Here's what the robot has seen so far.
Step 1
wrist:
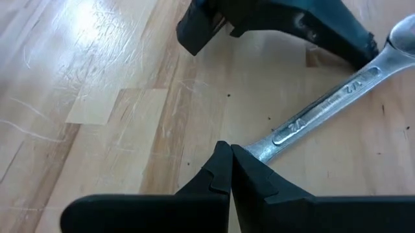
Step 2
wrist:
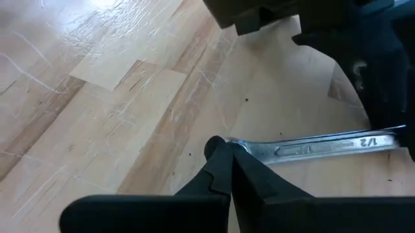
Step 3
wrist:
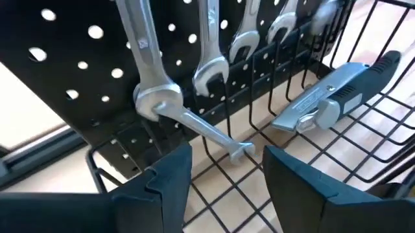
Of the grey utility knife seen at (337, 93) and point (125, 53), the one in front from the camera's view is point (125, 53).
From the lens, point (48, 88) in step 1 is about 7.4 inches away.
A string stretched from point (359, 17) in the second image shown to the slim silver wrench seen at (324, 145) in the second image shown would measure 2.7 inches.
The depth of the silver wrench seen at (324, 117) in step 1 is 4.3 inches.
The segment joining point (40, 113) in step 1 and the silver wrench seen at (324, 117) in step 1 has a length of 8.5 inches.
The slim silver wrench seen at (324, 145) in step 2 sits 4.8 inches from the camera.
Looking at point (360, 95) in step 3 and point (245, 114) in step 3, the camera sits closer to point (360, 95) in step 3.
